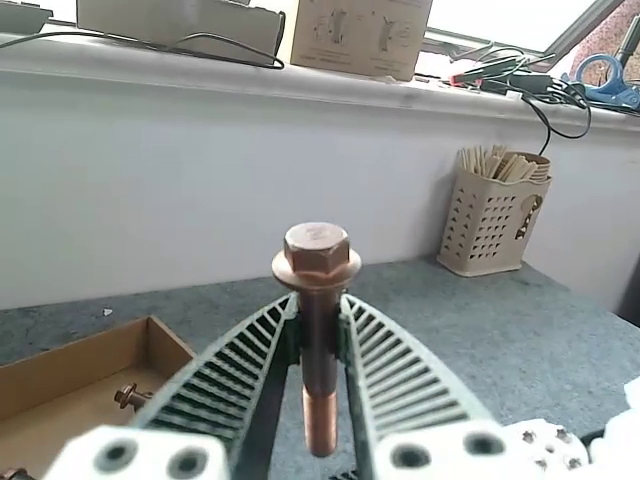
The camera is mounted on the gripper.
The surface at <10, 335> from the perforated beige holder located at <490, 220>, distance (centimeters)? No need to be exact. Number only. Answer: 62
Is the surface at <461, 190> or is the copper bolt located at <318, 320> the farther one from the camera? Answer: surface at <461, 190>
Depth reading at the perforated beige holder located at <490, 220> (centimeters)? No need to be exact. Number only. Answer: 69
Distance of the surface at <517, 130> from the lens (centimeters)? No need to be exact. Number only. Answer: 75
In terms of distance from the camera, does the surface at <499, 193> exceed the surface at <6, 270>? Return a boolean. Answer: True
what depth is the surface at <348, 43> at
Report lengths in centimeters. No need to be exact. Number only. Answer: 58
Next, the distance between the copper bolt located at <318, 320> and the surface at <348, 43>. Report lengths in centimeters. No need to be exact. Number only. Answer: 54
